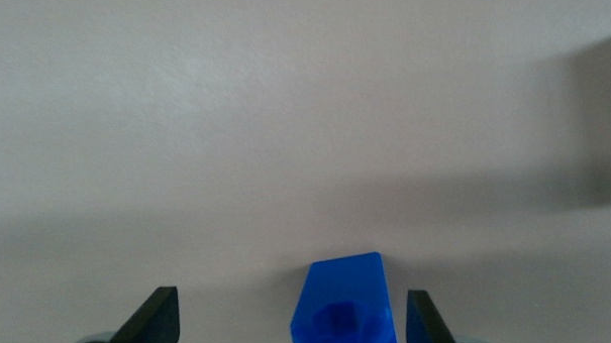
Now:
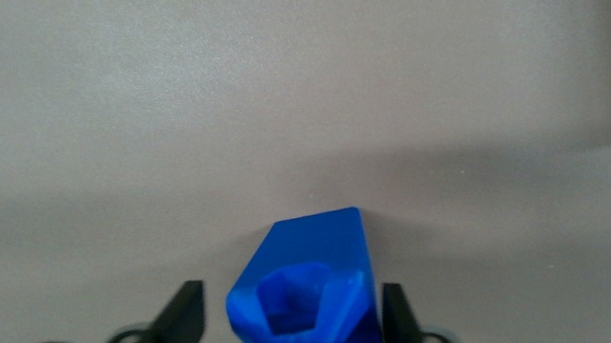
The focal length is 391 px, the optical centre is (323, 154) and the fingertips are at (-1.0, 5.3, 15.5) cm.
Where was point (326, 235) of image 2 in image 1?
[357, 276]
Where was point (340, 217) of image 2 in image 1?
[366, 260]
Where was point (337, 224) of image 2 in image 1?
[365, 266]
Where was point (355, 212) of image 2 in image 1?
[378, 256]
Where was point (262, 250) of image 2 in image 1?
[308, 286]
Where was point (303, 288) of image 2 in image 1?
[344, 319]
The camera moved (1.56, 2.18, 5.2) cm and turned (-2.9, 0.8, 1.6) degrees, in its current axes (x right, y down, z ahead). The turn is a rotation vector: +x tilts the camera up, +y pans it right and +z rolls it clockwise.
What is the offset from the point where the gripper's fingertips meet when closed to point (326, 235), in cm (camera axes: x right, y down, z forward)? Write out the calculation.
In image 1: (357, 276)
Lens distortion: small
With the camera's turn undone = (357, 276) rotated by (2.9, -0.8, -1.6) degrees = (354, 254)
Shift in x = 354 - 326 = 28 px
Pixels from centre = 354 - 323 = 31 px
Depth = (focal length · move right - pixels from centre · move ahead) / shift = (391 · 1.56 - 31 · 5.2) / 28 = (609.96 - 161.2) / 28 = 448.76 / 28 = 16.0 cm
Right of the camera = (x - centre x) · depth / focal length = (326 - 323) · 16.0 / 391 = 0.1 cm
Down from the camera = (y - centre y) · depth / focal length = (235 - 154) · 16.0 / 391 = 3.3 cm
From the fingertips = (right, down, depth) - fingertips = (0.1, 3.3, 16.0) - (-1.0, 5.3, 15.5) = (1.1, -2.0, 0.5) cm
Between the fingers? no
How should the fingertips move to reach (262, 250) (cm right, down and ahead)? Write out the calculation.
In image 1: (308, 286)
Lens distortion: small
With the camera's turn undone = (308, 286) rotated by (2.9, -0.8, -1.6) degrees = (306, 265)
Shift in x = 306 - 262 = 44 px
Pixels from centre = 306 - 323 = -17 px
Depth = (focal length · move right - pixels from centre · move ahead) / shift = (391 · 1.56 - (-17) · 5.2) / 44 = (609.96 - (-88.4)) / 44 = 698.36 / 44 = 15.9 cm
Right of the camera = (x - centre x) · depth / focal length = (262 - 323) · 15.9 / 391 = -2.5 cm
Down from the camera = (y - centre y) · depth / focal length = (250 - 154) · 15.9 / 391 = 3.9 cm
From the fingertips = (right, down, depth) - fingertips = (-2.5, 3.9, 15.9) - (-1.0, 5.3, 15.5) = (-1.5, -1.4, 0.4) cm
Between the fingers? maybe
